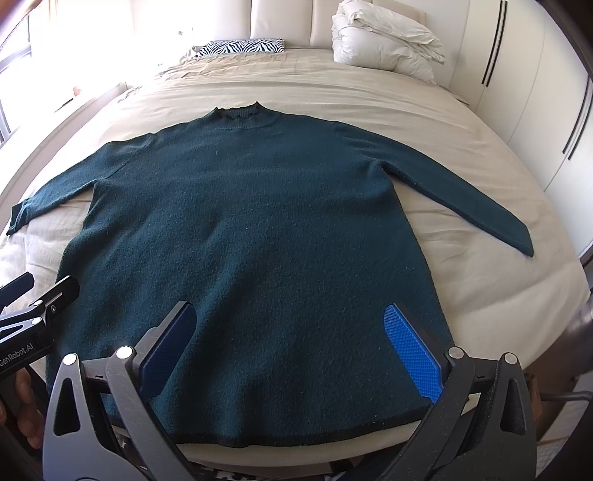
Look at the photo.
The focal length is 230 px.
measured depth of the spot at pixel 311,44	130.1 cm.
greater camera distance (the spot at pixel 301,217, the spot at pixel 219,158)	The spot at pixel 219,158.
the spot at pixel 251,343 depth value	18.6 cm.
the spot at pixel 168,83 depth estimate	71.3 cm.
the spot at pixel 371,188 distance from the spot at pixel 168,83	96.2 cm.
